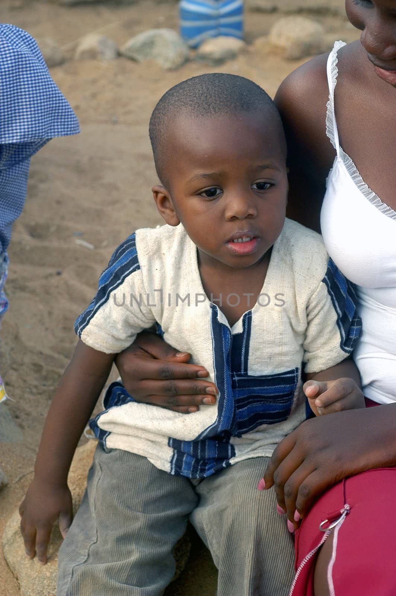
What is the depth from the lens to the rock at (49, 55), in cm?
655.1
